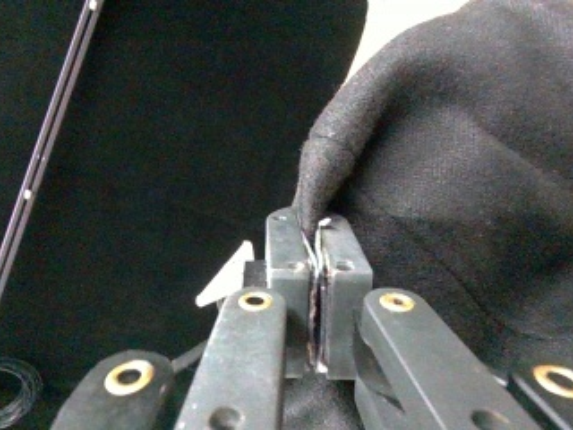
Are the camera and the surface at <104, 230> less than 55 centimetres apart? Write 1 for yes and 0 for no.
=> 0
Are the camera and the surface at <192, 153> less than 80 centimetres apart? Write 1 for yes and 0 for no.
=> 0
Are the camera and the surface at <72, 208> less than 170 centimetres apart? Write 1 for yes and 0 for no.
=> 1
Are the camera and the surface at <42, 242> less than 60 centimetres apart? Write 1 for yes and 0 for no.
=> 0
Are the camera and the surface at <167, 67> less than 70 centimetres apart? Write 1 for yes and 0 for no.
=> 0
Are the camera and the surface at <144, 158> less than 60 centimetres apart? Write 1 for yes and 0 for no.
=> 0
